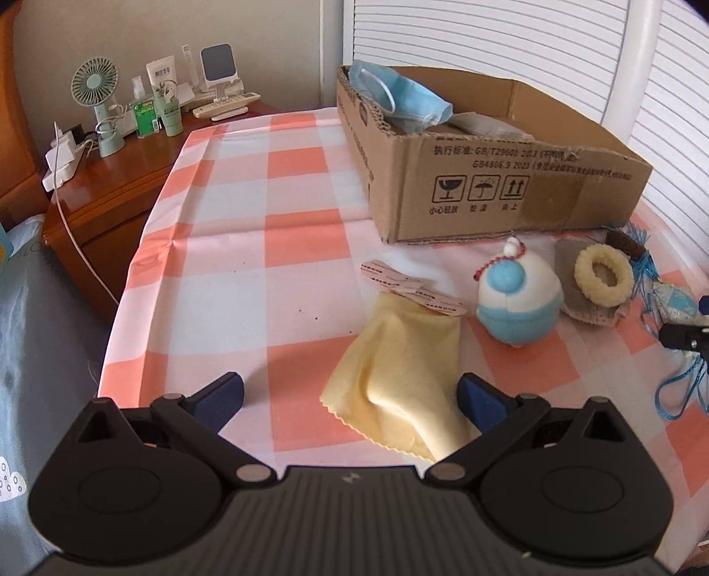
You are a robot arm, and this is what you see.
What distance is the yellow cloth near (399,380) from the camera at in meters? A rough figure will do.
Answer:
approximately 0.13 m
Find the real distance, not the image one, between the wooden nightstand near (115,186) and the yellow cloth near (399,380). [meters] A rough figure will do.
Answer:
approximately 0.51 m
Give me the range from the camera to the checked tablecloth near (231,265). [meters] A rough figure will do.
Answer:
approximately 0.20 m
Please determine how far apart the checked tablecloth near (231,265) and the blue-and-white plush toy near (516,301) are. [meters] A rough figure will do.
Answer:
approximately 0.17 m
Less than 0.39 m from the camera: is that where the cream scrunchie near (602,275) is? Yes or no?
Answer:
yes
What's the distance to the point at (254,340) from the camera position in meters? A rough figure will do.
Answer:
approximately 0.17 m
